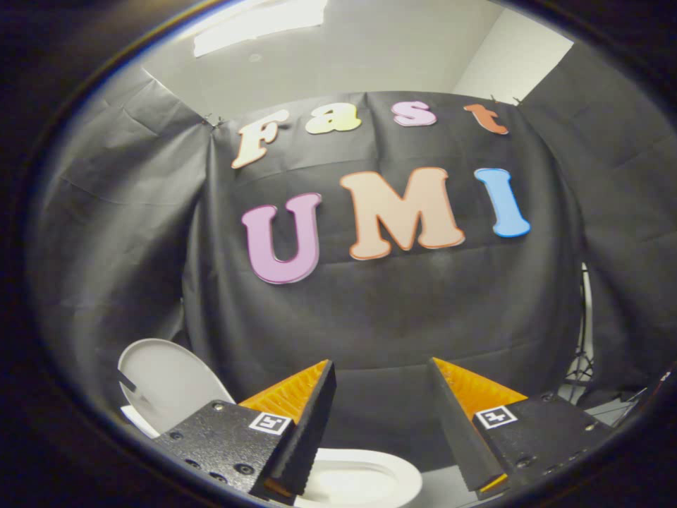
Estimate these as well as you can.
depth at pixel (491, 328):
50 cm.
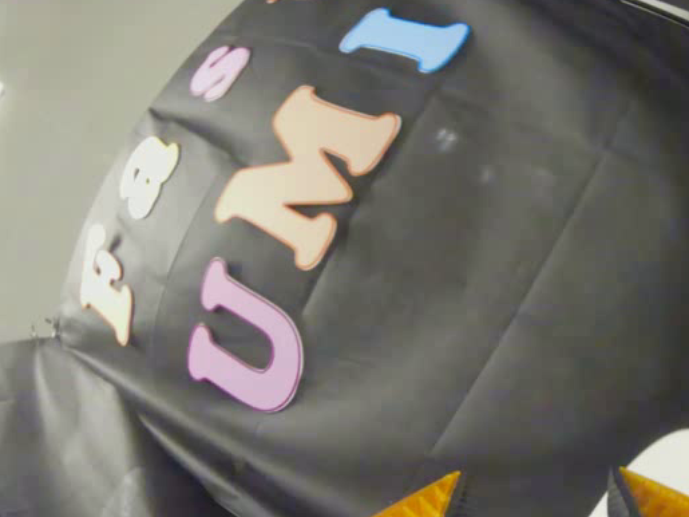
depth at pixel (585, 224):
55 cm.
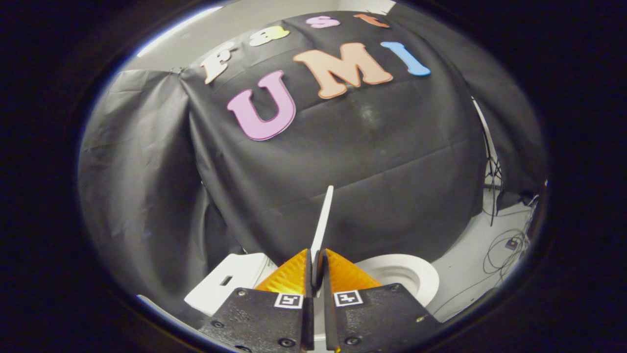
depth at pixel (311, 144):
53 cm.
